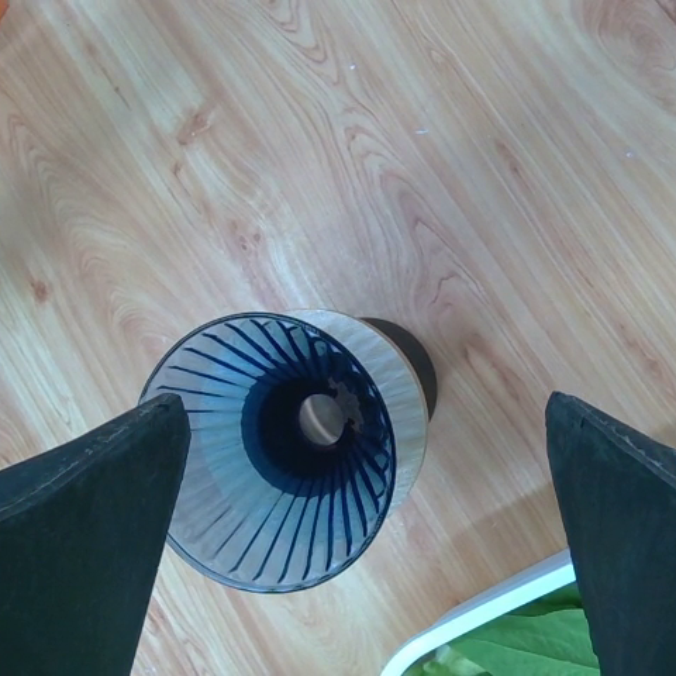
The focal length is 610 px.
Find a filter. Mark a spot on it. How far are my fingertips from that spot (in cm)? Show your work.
Where the fingertips would meet: pixel (343, 407), depth: about 14.9 cm
Filter: pixel (304, 390), depth: about 26.9 cm
Forward = object depth - fingertip depth = 26.9 - 14.9 = 12.0 cm
Right of the fingertips: about -2.2 cm
Down from the fingertips: about 0.7 cm
Distance = sqrt(forward^2 + right^2 + down^2) = sqrt(12.0^2 + (-2.2)^2 + 0.7^2) = 12.2 cm
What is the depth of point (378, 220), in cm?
39.4
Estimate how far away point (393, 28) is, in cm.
38.9
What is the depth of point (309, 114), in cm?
40.2
